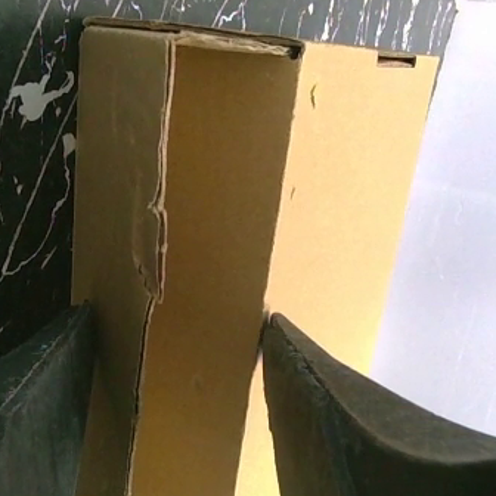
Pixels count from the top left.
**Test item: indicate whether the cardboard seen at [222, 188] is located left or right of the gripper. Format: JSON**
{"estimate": "right"}

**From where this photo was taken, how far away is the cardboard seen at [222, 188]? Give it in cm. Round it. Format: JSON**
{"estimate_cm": 13}

